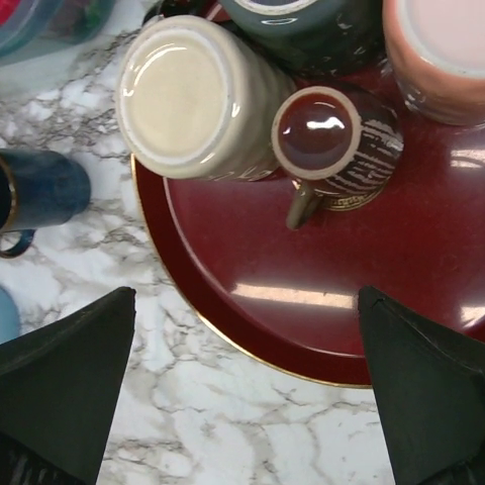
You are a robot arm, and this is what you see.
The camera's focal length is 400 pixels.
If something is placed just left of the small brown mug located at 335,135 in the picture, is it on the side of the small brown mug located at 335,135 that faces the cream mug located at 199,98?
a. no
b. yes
b
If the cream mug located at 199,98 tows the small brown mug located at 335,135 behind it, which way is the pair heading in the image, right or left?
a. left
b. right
a
